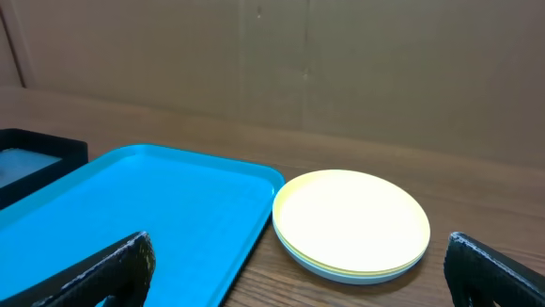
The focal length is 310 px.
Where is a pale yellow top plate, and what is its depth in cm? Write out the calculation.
Pixel: (352, 221)
Endpoints: (272, 213), (429, 241)
Size in the image = sqrt((429 - 272)^2 + (241 - 213)^2) = 159 px
Physical size: about 17.6 cm
Depth = focal length * physical size / size in the image = 310 * 17.6 / 159 = 34.3 cm
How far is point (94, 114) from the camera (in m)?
0.694
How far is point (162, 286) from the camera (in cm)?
28.9
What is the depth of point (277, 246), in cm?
34.8
